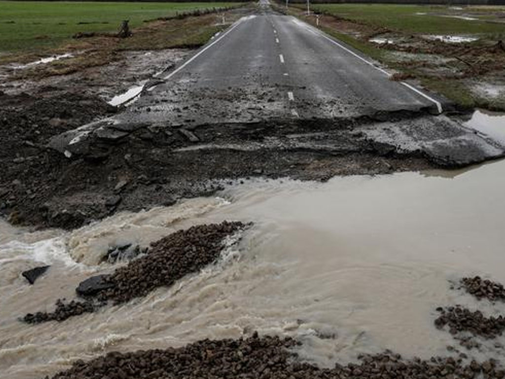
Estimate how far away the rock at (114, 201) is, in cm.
908.6
